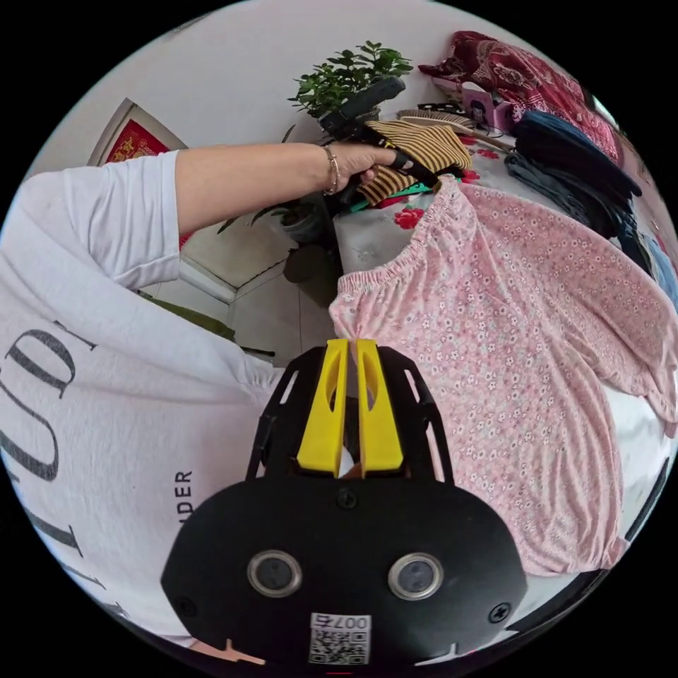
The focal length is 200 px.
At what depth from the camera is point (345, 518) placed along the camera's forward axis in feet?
0.132

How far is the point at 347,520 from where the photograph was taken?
40mm

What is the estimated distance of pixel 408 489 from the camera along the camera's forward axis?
46mm

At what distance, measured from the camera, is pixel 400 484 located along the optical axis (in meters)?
0.048

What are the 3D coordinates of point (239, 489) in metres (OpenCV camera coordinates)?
(-0.030, 0.042, 0.046)

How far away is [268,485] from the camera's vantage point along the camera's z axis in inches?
1.87

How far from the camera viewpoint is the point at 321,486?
48mm

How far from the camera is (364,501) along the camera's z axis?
0.044 meters

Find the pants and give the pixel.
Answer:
[537,339]

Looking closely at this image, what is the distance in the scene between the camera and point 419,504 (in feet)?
0.137

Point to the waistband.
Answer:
(395, 265)
